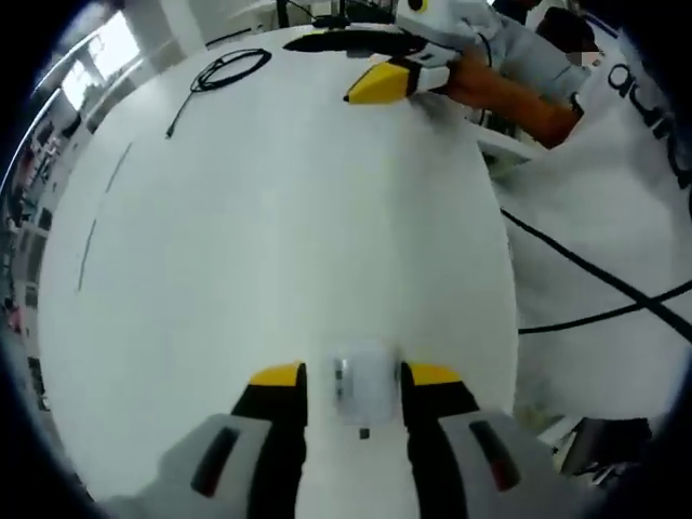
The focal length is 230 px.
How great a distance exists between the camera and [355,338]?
15.1cm

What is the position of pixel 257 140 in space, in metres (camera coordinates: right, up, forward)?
(-0.101, 0.129, 0.209)

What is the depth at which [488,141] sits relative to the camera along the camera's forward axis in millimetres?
331

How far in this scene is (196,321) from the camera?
0.503 feet

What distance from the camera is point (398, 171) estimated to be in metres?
0.19

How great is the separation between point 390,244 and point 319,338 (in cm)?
8.7

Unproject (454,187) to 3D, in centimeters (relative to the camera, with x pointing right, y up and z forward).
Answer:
(9.5, 6.5, 18.8)

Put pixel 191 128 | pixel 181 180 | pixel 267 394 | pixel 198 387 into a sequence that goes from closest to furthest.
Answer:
pixel 267 394, pixel 198 387, pixel 181 180, pixel 191 128

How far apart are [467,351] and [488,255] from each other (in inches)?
3.20

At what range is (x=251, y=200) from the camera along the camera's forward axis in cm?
18.5

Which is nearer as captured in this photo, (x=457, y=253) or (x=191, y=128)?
(x=457, y=253)

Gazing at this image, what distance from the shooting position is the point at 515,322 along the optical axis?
0.494 feet

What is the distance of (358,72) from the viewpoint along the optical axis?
0.25 metres

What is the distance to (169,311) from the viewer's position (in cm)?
15.5

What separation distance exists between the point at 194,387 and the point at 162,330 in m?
0.06

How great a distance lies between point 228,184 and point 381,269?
16.5 cm

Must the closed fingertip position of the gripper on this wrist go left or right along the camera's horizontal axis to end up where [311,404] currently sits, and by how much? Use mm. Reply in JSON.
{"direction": "left", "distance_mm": 25}

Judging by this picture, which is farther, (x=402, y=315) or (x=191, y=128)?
(x=191, y=128)

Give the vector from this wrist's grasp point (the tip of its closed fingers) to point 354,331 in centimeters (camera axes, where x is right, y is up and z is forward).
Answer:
(0.5, 0.0, 2.9)

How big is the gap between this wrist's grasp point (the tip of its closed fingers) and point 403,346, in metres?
0.05

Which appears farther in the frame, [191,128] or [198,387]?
[191,128]

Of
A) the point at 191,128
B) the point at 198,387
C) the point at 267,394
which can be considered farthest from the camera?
the point at 191,128

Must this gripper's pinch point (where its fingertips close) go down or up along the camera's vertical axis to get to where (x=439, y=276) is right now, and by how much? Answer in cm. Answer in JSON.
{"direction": "up", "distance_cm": 3.7}

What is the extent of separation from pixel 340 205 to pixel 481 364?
17.2 centimetres

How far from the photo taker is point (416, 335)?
151 millimetres

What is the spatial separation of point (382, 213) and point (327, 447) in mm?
189

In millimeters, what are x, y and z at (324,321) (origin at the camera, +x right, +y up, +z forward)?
(-18, -44, 155)
